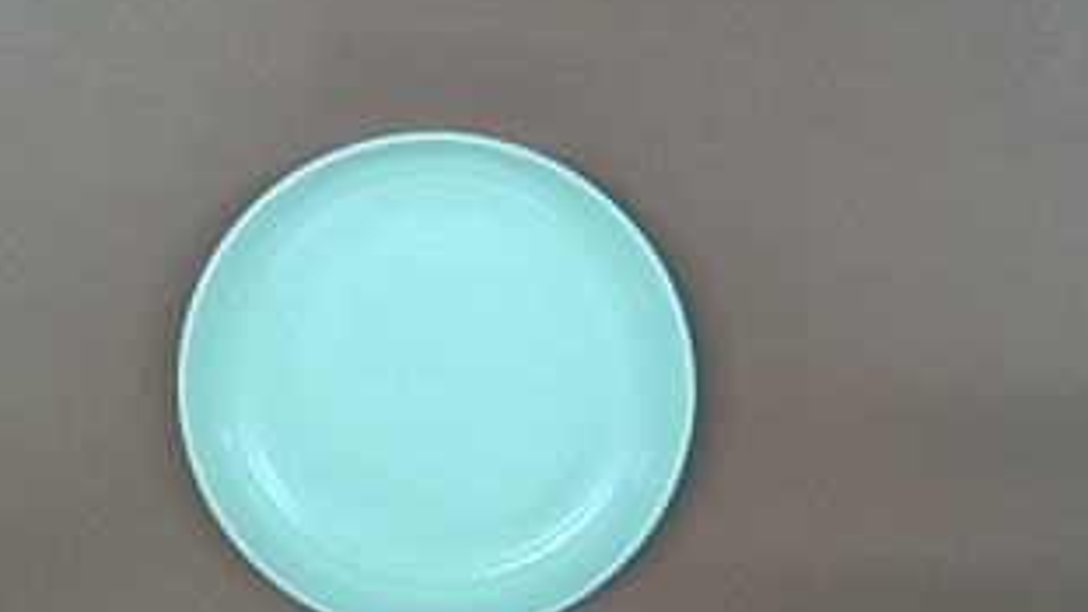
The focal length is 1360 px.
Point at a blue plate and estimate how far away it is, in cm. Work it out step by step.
Pixel: (435, 344)
Endpoints: (180, 386), (694, 386)
Size in the image = 694 - 180 = 514 px
Physical size: about 19.9 cm
Depth = focal length * physical size / size in the image = 1360 * 19.9 / 514 = 52.7 cm
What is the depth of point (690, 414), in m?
0.521
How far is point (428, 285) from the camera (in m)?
0.533
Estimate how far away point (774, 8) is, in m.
0.521
